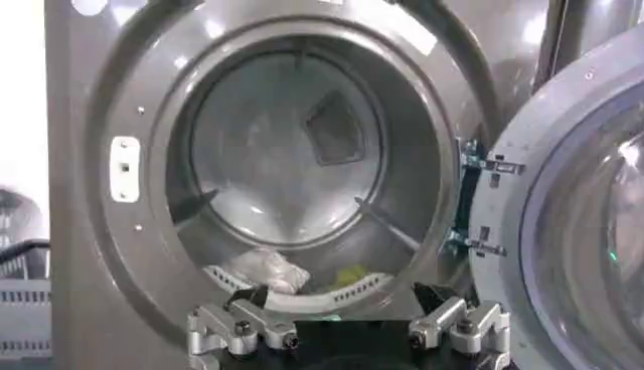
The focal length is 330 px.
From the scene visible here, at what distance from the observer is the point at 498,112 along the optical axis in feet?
0.875

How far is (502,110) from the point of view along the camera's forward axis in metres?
0.266
